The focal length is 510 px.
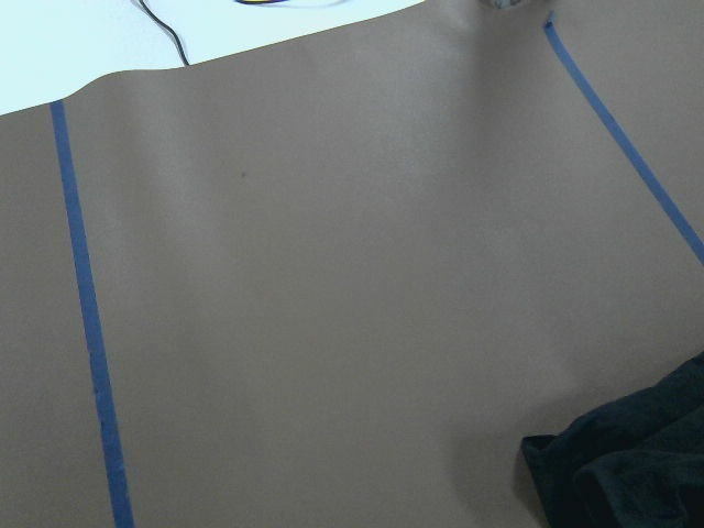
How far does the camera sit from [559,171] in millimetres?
376

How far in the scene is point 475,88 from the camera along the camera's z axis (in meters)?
0.41

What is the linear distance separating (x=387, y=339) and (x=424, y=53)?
0.802 ft

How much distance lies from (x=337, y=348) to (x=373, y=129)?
172 millimetres

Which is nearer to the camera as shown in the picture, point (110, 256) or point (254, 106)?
point (110, 256)

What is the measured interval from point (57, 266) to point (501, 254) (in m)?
0.30

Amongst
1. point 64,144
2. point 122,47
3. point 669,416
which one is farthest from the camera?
point 122,47

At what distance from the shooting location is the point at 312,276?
341 millimetres

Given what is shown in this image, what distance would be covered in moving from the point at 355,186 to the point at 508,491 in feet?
0.72

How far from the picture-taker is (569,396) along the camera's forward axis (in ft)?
1.02

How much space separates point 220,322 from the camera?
0.33m

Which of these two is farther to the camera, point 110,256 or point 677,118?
point 677,118

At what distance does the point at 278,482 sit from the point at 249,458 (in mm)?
22

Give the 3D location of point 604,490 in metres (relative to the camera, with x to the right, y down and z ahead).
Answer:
(0.138, 0.123, 0.280)

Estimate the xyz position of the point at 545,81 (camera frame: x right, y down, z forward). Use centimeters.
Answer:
(15.4, -14.8, 41.0)

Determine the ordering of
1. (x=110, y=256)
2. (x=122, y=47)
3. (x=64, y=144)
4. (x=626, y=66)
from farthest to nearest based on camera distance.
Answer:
(x=122, y=47) > (x=626, y=66) > (x=64, y=144) > (x=110, y=256)

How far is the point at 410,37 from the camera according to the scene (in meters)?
0.43

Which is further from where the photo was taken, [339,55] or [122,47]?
[122,47]

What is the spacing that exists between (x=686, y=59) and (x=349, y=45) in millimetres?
280

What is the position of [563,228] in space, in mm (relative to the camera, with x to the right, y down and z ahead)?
(147, -27, 357)

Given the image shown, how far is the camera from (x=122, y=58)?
557mm

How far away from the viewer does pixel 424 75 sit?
41.1 centimetres

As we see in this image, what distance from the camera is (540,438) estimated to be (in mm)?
297
